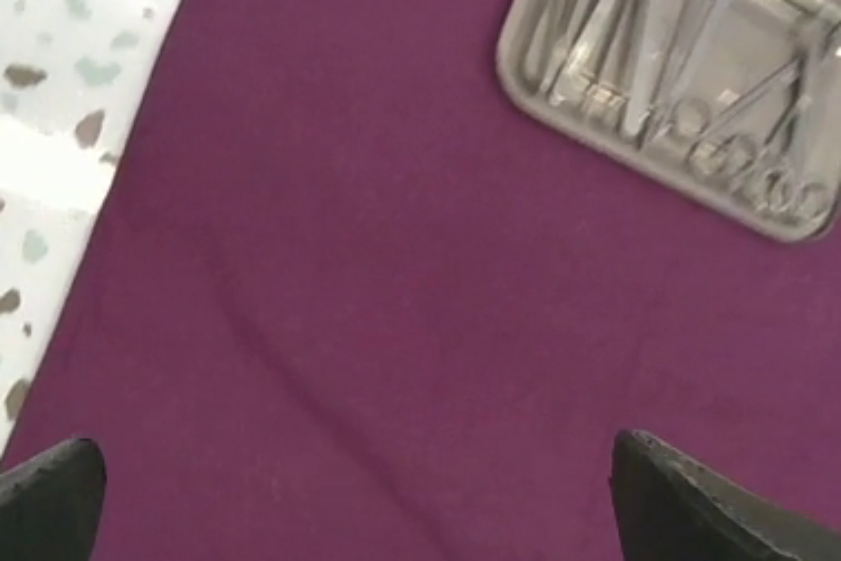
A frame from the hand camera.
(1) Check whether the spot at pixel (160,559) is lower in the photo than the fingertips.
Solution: yes
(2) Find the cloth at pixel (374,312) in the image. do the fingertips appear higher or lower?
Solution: lower
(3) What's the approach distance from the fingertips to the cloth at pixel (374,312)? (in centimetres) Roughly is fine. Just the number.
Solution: 23
